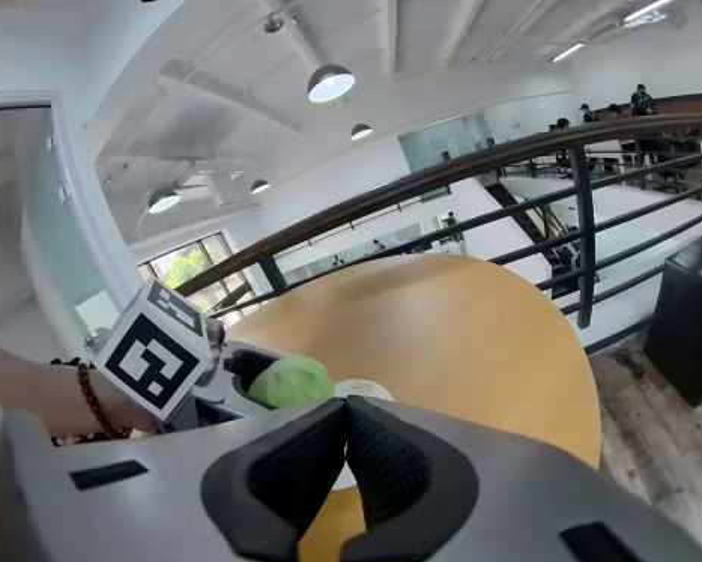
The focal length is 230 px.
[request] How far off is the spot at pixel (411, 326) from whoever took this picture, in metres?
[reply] 0.39 m.
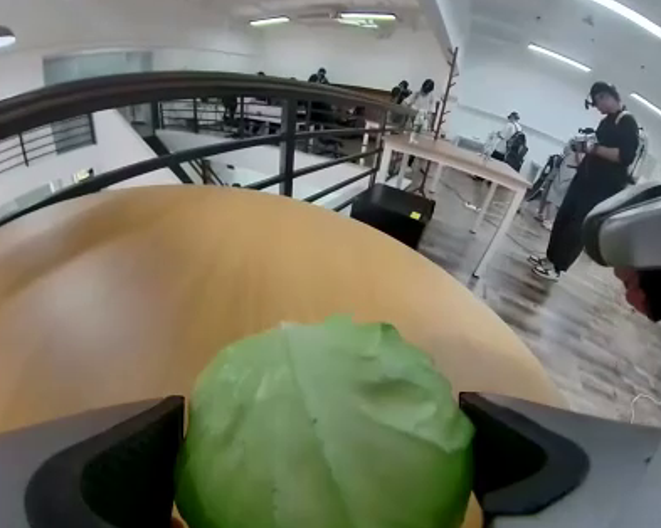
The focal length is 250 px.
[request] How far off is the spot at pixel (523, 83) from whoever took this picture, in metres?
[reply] 4.24 m.
